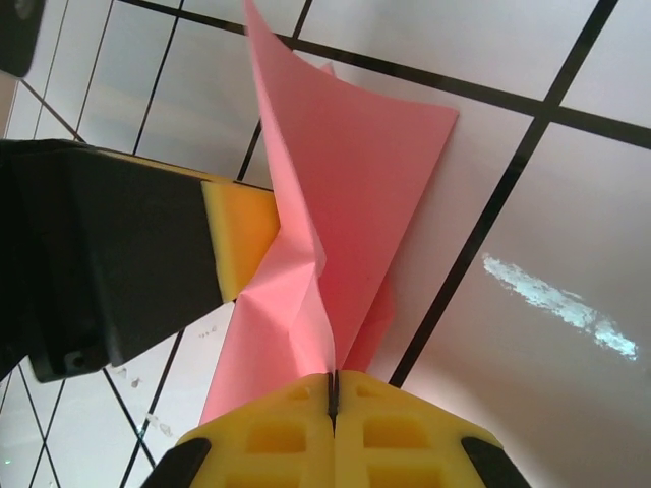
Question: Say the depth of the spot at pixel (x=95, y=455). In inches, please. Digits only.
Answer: 9.2

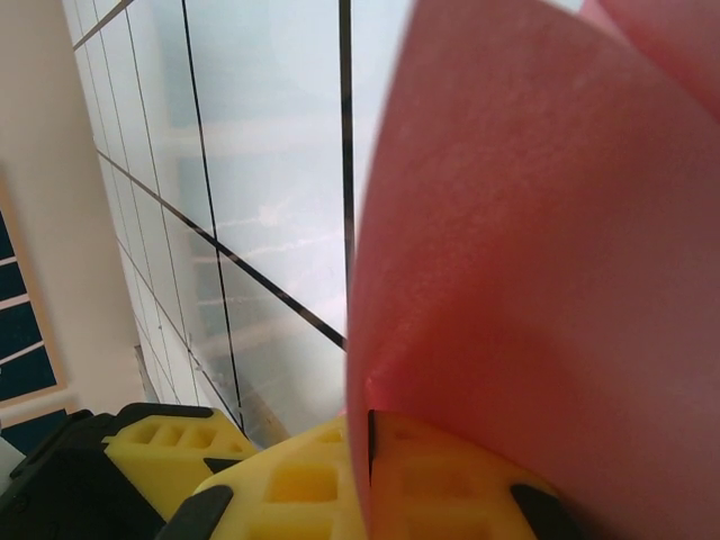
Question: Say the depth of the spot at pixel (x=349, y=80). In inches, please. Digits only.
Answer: 3.3

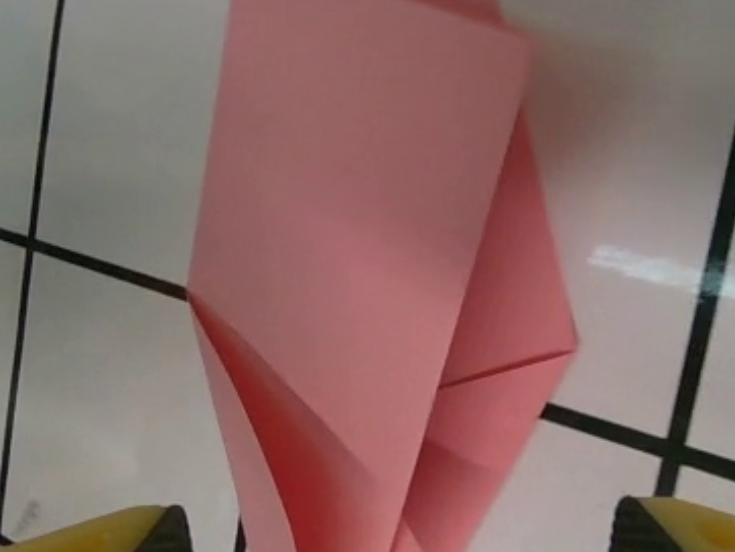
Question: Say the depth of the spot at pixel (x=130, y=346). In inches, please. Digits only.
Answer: 9.3

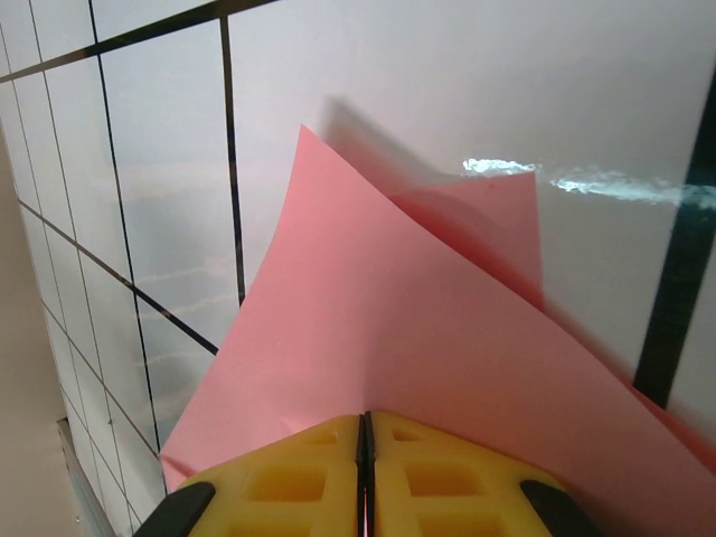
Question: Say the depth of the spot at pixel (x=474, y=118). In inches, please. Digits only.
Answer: 2.5

